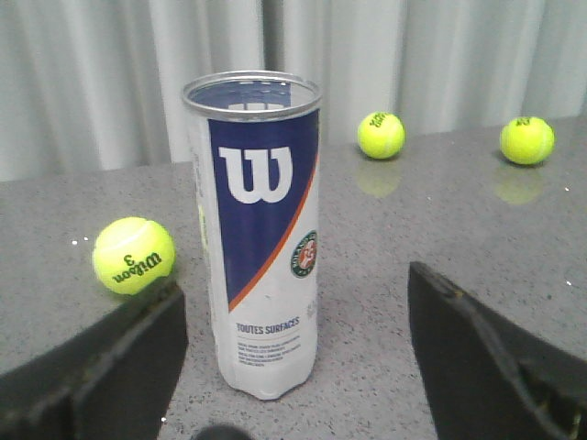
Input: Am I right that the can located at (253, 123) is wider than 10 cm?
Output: no
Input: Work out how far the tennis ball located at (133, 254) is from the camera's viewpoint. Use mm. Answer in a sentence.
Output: The tennis ball located at (133, 254) is at a depth of 376 mm.
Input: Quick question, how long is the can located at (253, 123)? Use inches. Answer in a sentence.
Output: Taking its longest dimension, the can located at (253, 123) measures about 8.3 in.
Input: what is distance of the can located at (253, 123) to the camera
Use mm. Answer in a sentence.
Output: The can located at (253, 123) has a depth from the camera of 210 mm.
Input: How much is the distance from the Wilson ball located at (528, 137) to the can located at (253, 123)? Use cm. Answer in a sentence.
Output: The distance separating the Wilson ball located at (528, 137) and the can located at (253, 123) is roughly 53.1 cm.
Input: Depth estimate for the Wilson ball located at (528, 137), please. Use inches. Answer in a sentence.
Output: The distance between the lens and the Wilson ball located at (528, 137) is 24.3 in.
